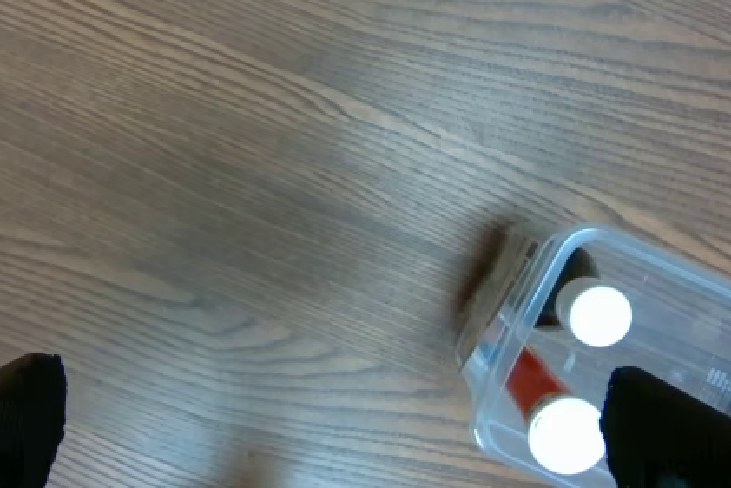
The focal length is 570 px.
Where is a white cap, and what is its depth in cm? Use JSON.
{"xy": [594, 306], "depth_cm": 26.4}
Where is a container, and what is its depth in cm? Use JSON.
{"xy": [717, 339], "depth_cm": 38.4}
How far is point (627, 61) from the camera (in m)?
0.368
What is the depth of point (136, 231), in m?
0.374
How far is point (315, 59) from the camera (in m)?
0.366
